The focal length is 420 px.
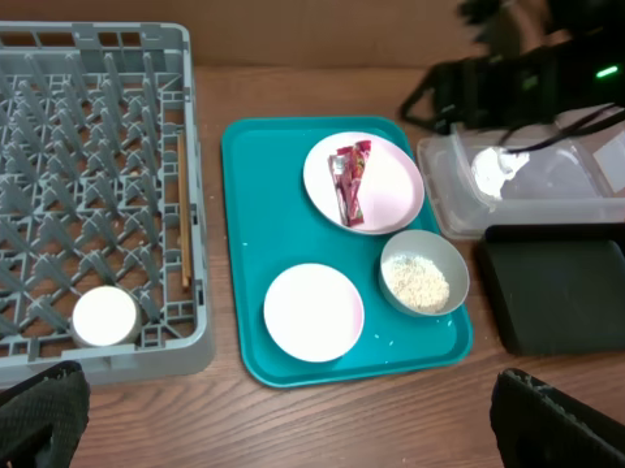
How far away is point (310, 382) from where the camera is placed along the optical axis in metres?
0.498

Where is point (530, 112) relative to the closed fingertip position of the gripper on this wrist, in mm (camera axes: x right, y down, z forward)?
(192, -138, 275)

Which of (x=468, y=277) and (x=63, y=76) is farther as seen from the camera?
(x=63, y=76)

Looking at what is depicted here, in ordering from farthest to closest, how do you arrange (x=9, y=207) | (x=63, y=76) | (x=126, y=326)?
1. (x=63, y=76)
2. (x=9, y=207)
3. (x=126, y=326)

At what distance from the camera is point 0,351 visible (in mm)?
453

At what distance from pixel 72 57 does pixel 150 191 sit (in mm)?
260

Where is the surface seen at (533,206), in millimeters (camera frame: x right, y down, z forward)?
(300, -38, 589)

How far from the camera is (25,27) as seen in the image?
1.878ft

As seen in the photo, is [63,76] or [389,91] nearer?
[63,76]

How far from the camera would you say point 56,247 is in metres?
0.525

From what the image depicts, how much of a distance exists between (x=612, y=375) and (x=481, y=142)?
396 millimetres

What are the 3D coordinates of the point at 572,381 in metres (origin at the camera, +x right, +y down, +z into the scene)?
(0.343, 0.196, 0.573)

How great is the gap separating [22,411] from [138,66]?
2.301 feet

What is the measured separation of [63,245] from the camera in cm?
51.3

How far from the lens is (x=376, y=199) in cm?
64.8

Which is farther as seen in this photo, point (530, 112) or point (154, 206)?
point (154, 206)

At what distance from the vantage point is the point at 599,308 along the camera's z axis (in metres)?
0.631

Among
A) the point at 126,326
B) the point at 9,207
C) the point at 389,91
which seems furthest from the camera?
the point at 389,91

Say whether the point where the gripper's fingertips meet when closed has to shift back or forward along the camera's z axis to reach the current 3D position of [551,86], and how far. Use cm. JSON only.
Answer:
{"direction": "forward", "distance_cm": 25.0}

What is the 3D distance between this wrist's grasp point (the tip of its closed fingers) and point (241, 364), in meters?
0.437

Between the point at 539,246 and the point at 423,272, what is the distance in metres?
0.211

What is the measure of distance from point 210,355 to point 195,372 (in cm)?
3.2

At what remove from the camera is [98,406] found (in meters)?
0.457

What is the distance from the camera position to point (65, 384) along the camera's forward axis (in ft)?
0.275

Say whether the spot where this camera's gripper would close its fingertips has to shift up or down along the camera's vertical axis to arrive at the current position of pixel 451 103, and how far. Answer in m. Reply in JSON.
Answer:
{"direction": "up", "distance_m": 0.155}

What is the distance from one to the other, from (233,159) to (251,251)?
6.29 inches

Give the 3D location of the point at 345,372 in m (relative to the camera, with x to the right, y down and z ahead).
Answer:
(0.040, 0.169, 0.517)
